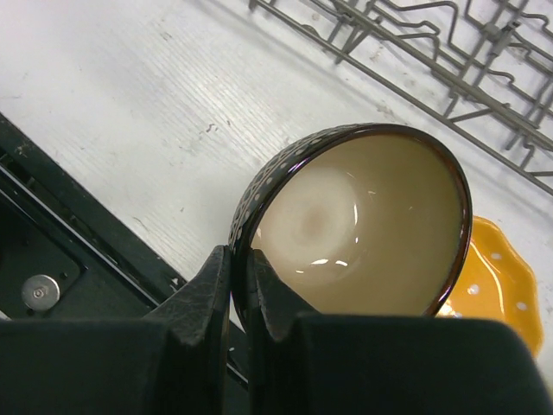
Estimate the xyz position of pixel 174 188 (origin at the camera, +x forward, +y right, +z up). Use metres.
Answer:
(0.310, -0.086, 0.016)

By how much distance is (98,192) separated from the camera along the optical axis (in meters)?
0.30

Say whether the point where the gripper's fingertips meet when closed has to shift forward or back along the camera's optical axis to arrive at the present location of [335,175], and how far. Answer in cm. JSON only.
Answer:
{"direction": "forward", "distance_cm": 4.1}

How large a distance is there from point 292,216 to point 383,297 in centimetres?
6.1

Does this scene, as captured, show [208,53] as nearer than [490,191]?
Yes

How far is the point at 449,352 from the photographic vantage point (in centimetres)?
3.3

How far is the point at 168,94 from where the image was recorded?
11.96 inches

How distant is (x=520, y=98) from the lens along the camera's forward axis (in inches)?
14.02

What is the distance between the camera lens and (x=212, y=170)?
314mm

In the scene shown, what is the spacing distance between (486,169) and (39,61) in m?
0.40

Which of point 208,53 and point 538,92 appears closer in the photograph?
point 208,53

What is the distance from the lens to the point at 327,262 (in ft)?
0.68

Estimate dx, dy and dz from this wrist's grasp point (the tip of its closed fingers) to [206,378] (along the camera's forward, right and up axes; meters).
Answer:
(-0.084, 0.003, -0.012)

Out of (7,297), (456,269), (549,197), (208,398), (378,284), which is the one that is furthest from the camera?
(549,197)

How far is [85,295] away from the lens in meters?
0.30

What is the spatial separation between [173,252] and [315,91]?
183 mm

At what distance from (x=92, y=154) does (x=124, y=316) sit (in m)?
0.14

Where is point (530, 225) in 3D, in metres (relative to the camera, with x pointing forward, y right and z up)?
(0.366, 0.236, -0.016)

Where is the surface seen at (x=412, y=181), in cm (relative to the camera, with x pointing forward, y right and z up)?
(17.5, 6.1, 1.2)

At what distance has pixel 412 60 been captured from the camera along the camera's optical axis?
33.7 cm

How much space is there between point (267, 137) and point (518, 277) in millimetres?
224

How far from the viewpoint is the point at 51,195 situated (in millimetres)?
298

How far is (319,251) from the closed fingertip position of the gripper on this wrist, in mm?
69

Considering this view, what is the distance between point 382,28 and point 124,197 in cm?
24.9

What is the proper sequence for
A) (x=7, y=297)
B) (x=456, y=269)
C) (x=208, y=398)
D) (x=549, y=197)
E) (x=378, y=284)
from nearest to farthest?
(x=208, y=398)
(x=456, y=269)
(x=378, y=284)
(x=7, y=297)
(x=549, y=197)

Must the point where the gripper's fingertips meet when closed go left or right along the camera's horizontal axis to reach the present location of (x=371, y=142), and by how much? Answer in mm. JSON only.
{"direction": "right", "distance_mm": 55}

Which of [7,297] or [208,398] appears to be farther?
[7,297]
